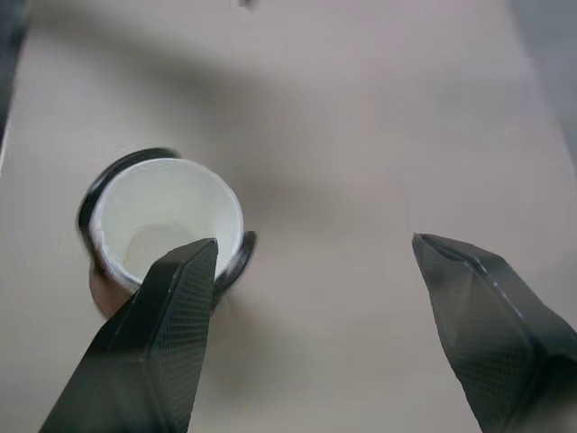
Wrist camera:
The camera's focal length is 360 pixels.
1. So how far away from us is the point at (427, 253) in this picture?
about 9.2 cm
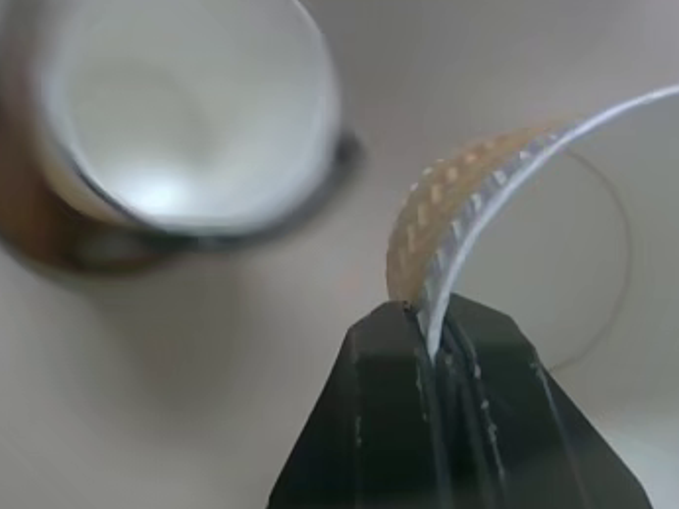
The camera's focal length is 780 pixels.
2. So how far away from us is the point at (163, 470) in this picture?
about 30.2 cm
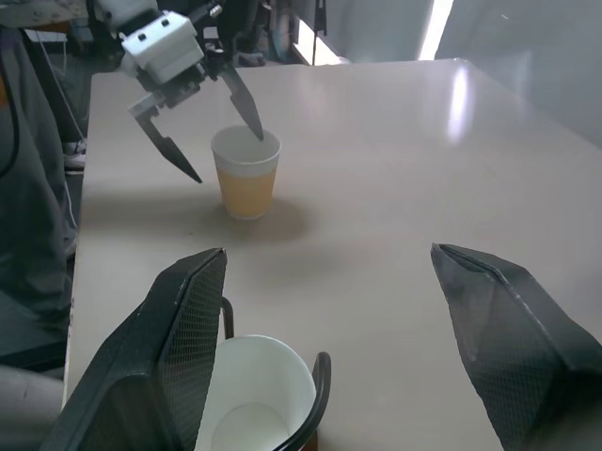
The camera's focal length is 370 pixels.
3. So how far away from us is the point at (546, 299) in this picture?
about 6.8 cm
